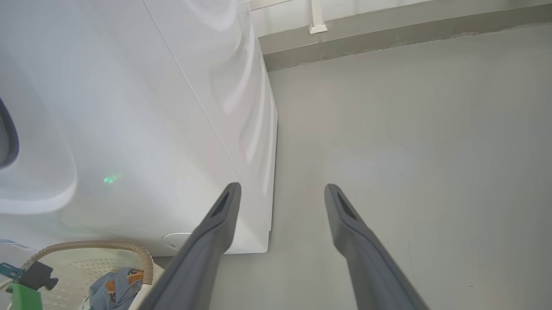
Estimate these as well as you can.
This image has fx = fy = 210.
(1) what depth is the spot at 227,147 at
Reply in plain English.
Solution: About 239 mm from the camera.
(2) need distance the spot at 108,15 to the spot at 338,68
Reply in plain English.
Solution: It's about 689 mm.
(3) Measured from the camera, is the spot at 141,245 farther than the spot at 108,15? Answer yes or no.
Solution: yes
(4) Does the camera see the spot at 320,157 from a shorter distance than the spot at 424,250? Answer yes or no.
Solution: no
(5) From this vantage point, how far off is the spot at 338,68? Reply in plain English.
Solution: About 693 mm from the camera.
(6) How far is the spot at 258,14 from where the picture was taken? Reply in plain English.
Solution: Close to 747 mm.
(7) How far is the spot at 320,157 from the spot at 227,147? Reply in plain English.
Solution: They're about 280 mm apart.
